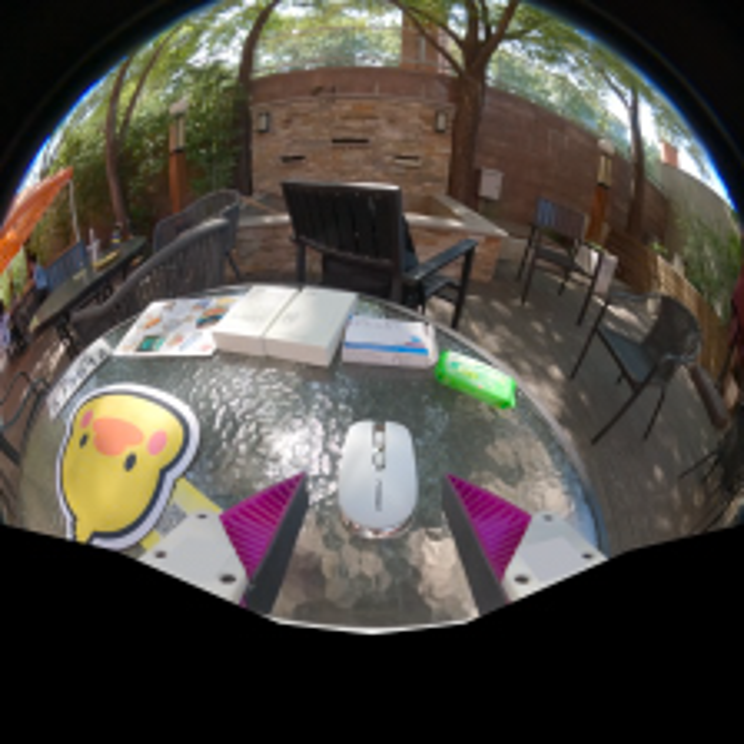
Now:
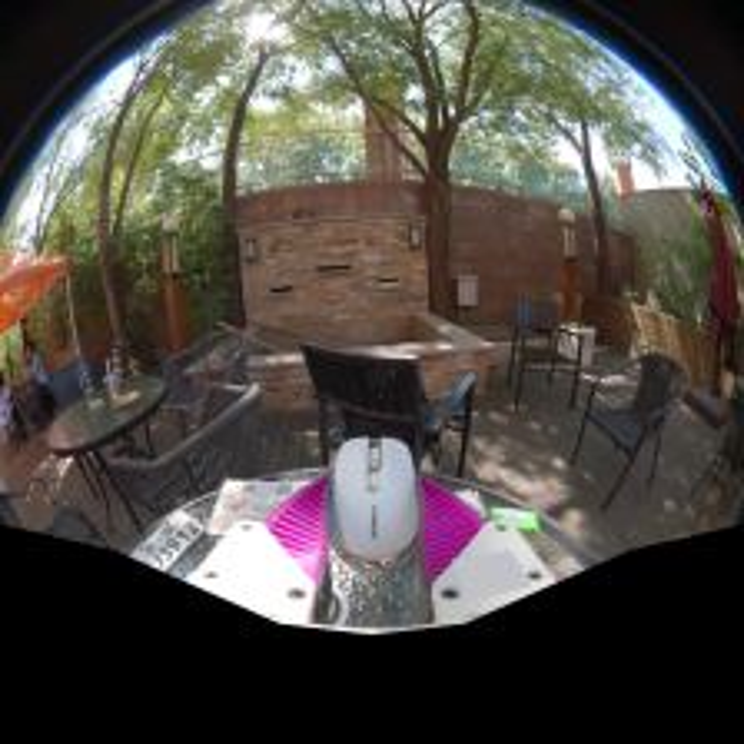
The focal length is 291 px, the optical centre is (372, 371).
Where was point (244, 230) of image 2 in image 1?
[257, 106]
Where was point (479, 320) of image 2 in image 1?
[499, 214]
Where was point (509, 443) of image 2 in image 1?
[508, 335]
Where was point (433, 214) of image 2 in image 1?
[463, 106]
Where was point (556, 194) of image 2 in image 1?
[599, 131]
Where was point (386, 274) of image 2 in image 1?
[406, 151]
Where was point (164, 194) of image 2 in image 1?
[177, 88]
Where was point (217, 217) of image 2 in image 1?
[229, 96]
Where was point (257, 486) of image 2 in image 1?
[177, 304]
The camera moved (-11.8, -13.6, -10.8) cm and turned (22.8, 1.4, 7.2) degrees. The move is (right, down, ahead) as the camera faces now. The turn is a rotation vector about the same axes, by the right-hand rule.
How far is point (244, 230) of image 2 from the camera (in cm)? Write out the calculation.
In image 1: (257, 106)
Lens distortion: too large to triangulate
Depth: about 339.4 cm
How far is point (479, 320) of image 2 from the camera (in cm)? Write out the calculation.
In image 1: (499, 214)
Lens distortion: too large to triangulate
Depth: about 441.1 cm
